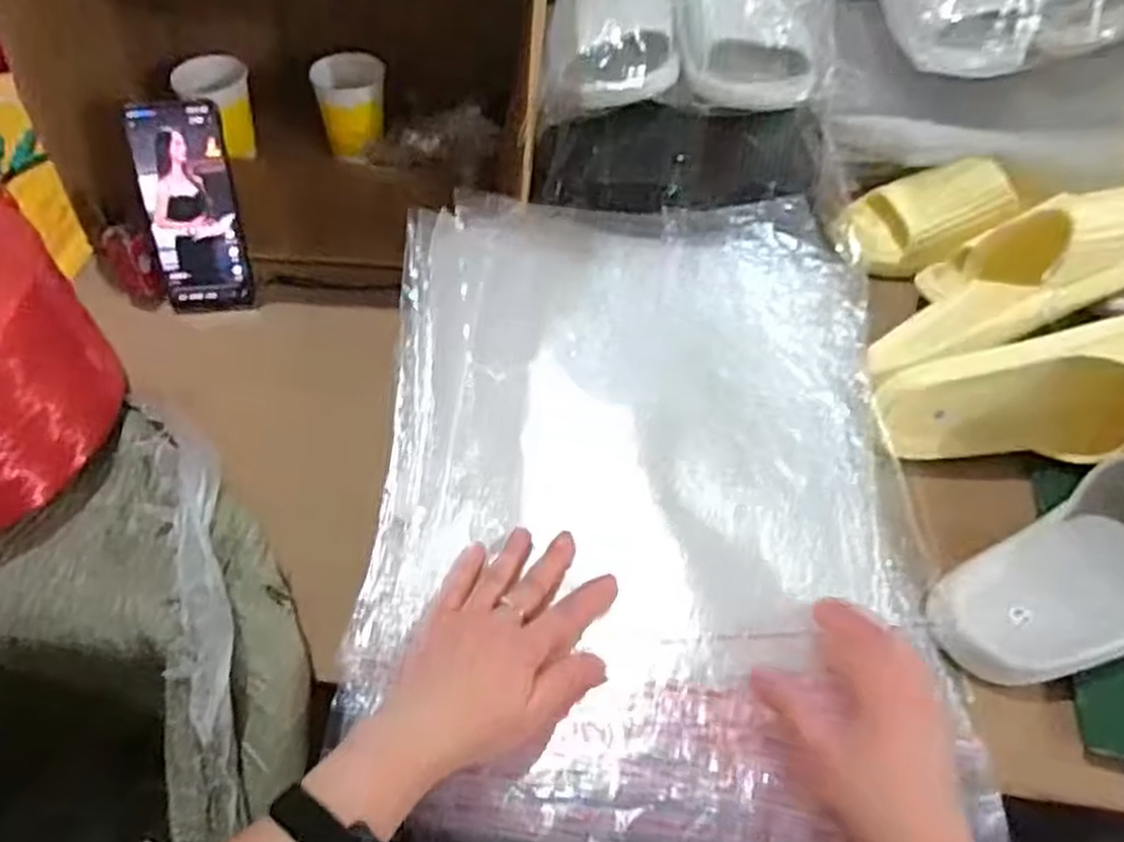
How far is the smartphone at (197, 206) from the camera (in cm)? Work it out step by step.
Edges: (166, 101), (212, 311)
Physical size across the line of sight ≈ 17.6 cm
Size in pixels = √((212 − 166)² + (311 − 101)²) = 215 px
Focal length ≈ 800 px
Depth = focal length × physical size ÷ size in pixels = 800 × 17.6 ÷ 215 = 65.5 cm
